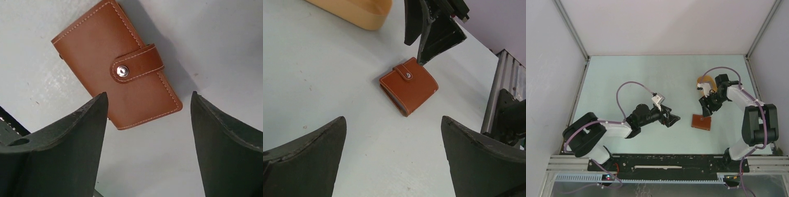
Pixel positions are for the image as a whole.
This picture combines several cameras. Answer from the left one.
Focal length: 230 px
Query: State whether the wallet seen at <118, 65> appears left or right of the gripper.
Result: left
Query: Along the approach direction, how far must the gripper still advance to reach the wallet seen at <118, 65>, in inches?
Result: 1.3in
